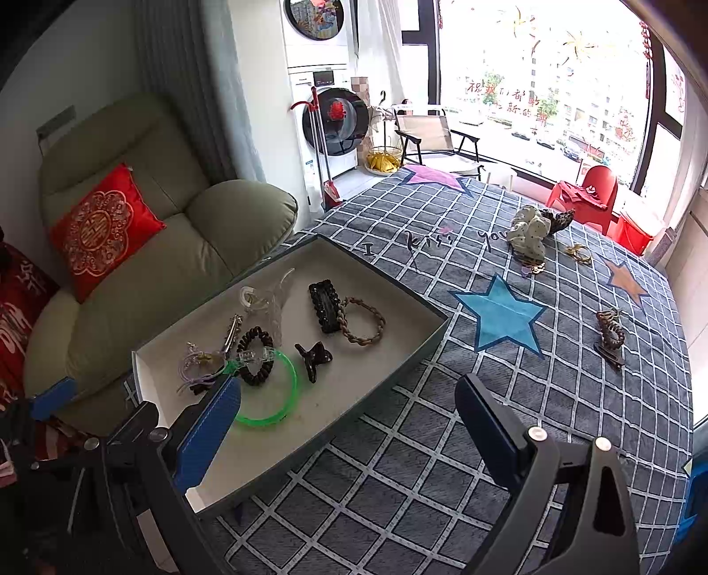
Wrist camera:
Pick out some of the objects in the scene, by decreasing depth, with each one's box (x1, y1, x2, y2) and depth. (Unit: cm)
1. blue star: [449, 274, 546, 356], 28.4 cm
2. brown braided hair tie: [337, 297, 386, 346], 27.5 cm
3. shallow gray box: [133, 236, 450, 515], 27.4 cm
4. black hair claw clip: [295, 341, 333, 383], 24.8 cm
5. black coiled hair tie: [237, 326, 274, 386], 24.3 cm
6. green ring: [235, 349, 298, 427], 22.2 cm

